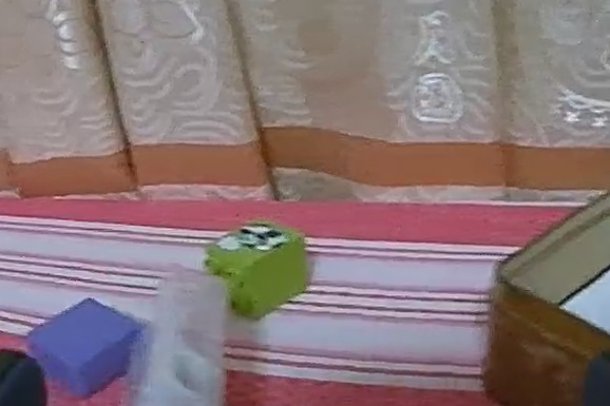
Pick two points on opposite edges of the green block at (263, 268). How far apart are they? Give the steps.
Physical size ~ 4.3 cm
Edges: (238, 227), (285, 303)
Size in pixels = sqrt((285 - 238)**2 + (303 - 227)**2) = 89 px
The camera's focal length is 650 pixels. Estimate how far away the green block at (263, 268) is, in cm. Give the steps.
Depth = focal length * physical size / size in pixels = 650 * 4.3 / 89 = 31.4 cm
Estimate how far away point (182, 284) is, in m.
0.237
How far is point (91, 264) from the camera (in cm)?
35.9
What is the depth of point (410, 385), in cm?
25.3
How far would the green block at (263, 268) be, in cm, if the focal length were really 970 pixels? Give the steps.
Depth = focal length * physical size / size in pixels = 970 * 4.3 / 89 = 46.9 cm
